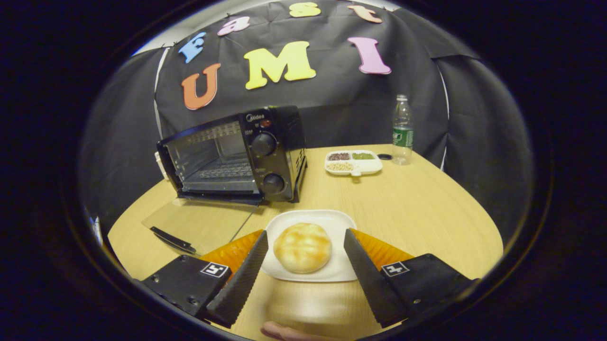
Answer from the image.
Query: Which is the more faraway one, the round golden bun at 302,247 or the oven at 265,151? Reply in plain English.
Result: The oven lies farther out.
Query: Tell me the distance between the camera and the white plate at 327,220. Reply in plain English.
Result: About 249 mm from the camera.
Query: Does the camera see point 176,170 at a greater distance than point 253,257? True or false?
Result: True
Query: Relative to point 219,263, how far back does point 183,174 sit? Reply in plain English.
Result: Approximately 238 mm.
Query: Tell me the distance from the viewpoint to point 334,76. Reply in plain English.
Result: Roughly 568 mm from the viewpoint.
